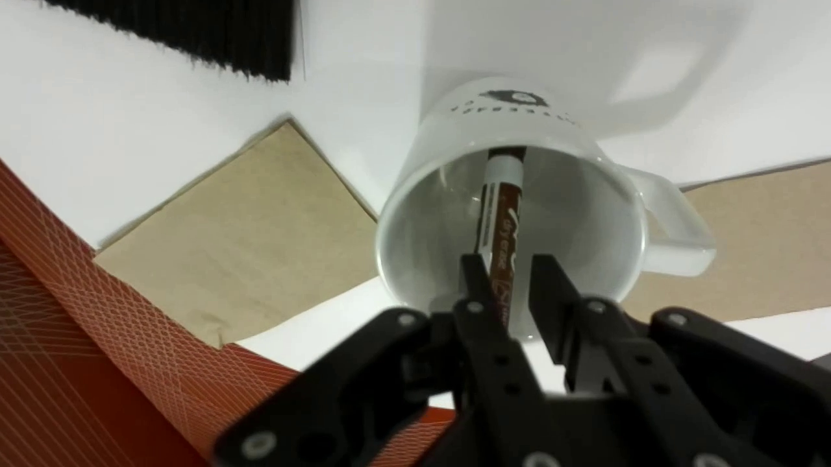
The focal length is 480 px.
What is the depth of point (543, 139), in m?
0.144
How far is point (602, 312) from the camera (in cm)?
12.5
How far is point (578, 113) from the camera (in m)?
0.226
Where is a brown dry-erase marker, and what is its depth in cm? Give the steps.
Position in the image: (504, 224)
Endpoints: (477, 232), (517, 235)
Apparent size = √((517 - 477)² + (235 - 232)²) = 40 px
True size ≈ 1.6 cm
Distance = focal length × true size / apparent size = 480 × 1.6 / 40 = 19.2 cm
